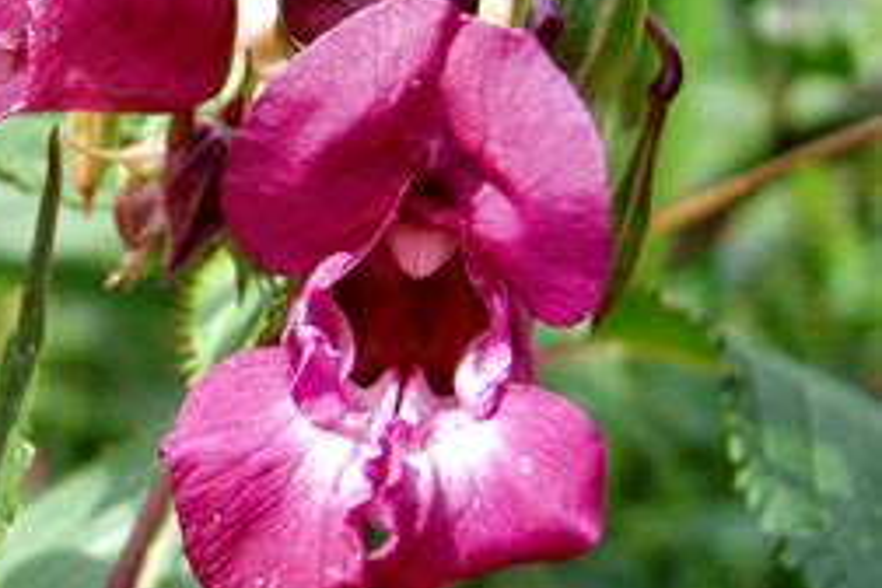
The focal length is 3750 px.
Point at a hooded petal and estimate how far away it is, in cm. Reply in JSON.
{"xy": [432, 141], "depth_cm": 21.2}
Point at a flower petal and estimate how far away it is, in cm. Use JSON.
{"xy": [530, 173], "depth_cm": 20.7}
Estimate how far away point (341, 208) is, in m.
0.21
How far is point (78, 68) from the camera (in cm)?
22.1
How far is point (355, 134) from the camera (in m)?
0.21
